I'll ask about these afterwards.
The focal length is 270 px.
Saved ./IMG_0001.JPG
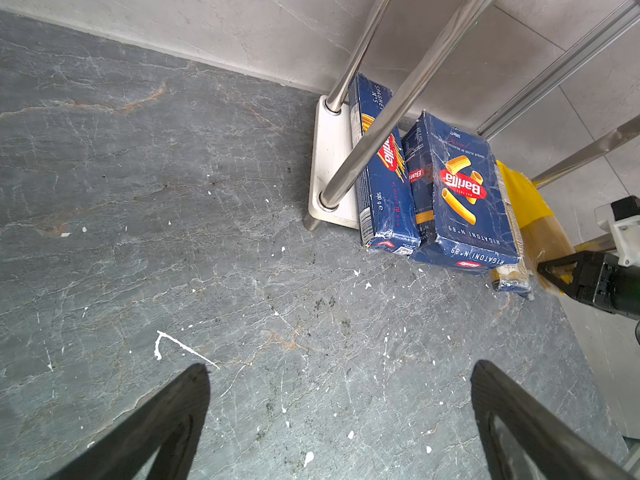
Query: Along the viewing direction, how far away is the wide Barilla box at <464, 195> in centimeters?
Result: I'd say 35.7 centimeters.
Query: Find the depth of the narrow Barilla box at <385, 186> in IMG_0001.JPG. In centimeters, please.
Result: 32.6 centimeters from the camera.
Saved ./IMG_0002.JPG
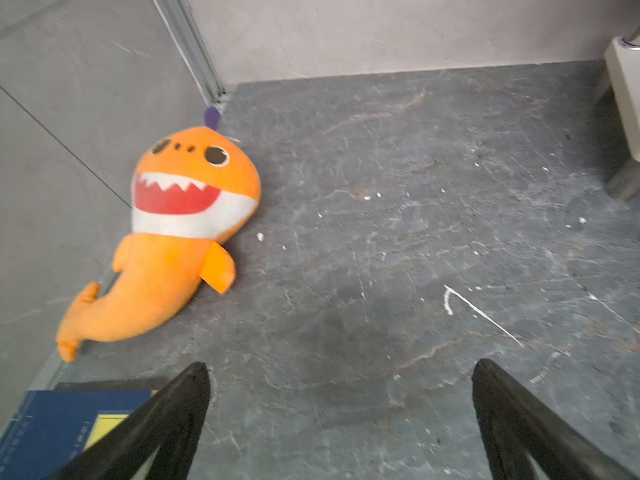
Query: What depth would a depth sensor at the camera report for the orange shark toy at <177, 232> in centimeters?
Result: Around 24.8 centimeters.
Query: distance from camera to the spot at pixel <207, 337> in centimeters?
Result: 26.1 centimeters or so.
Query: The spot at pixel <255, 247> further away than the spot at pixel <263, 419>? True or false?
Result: True
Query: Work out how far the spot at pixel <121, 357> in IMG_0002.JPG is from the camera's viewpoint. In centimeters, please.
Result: 26.9 centimeters, roughly.
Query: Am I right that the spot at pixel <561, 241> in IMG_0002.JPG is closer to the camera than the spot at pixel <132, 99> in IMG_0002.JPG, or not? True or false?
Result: True
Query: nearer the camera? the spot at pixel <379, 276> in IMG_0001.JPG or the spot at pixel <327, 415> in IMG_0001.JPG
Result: Should be the spot at pixel <327, 415> in IMG_0001.JPG.
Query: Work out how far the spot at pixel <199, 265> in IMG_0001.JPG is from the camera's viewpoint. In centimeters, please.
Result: Somewhere near 31.7 centimeters.
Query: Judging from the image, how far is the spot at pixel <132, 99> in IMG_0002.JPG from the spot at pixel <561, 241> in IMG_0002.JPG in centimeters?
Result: Around 56.8 centimeters, point to point.
